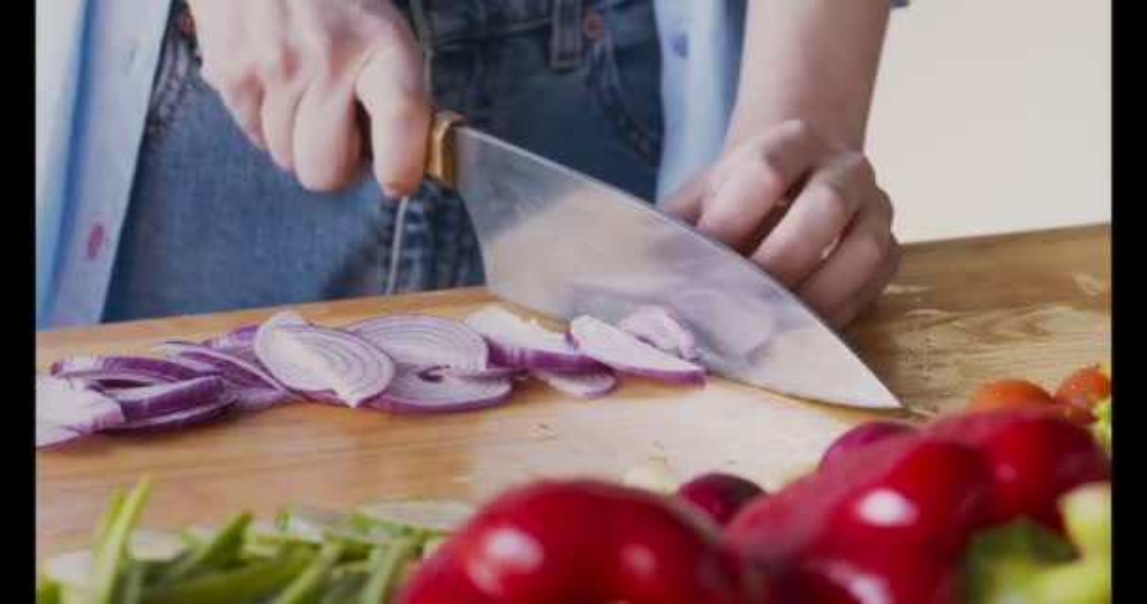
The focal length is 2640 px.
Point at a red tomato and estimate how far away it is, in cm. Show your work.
Position in the image: (1010, 395)
Endpoints: (968, 399), (1053, 397)
Size in pixels = sqrt((1053 - 968)^2 + (399 - 397)^2) = 85 px
Physical size: about 3.0 cm
Distance = focal length * physical size / size in pixels = 2640 * 3.0 / 85 = 93.2 cm
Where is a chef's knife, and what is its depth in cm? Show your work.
Position in the image: (634, 268)
Endpoints: (431, 159), (898, 404)
Size in pixels = sqrt((898 - 431)^2 + (404 - 159)^2) = 527 px
Physical size: about 20.8 cm
Distance = focal length * physical size / size in pixels = 2640 * 20.8 / 527 = 104.2 cm
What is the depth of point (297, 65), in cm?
107.6
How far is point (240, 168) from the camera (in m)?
1.20
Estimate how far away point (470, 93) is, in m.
1.20
